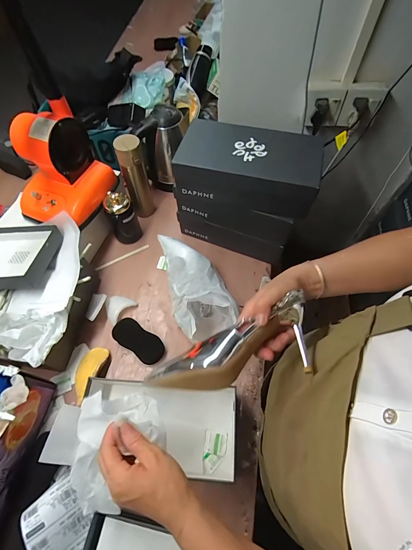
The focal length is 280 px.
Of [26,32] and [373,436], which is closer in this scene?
[373,436]

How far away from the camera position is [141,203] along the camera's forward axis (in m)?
0.836

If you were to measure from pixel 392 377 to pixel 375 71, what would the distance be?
0.797 m

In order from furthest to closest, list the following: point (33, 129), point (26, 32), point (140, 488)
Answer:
point (33, 129)
point (26, 32)
point (140, 488)

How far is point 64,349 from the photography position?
65.0 centimetres

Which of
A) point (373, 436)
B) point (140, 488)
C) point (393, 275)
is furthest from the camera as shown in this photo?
point (393, 275)

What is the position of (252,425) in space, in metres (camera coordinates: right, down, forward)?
(0.098, 0.315, 0.586)

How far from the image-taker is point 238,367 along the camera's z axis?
0.356 meters

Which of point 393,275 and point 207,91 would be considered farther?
point 207,91

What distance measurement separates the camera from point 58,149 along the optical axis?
1.995 feet

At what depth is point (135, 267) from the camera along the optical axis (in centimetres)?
79.1

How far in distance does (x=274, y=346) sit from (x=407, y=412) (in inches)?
7.04

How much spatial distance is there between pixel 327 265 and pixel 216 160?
1.010ft

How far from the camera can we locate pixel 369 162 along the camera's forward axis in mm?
873

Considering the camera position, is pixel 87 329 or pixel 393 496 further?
pixel 87 329

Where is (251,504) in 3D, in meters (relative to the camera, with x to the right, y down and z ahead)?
(0.084, 0.428, 0.522)

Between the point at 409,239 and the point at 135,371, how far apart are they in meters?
0.582

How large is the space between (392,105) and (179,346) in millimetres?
780

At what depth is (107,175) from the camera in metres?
0.736

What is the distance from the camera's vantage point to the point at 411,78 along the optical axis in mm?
612

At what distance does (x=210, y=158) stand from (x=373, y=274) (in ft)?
1.201

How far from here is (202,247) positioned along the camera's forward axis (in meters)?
0.802

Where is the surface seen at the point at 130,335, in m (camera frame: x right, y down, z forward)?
(-0.178, 0.142, 0.658)
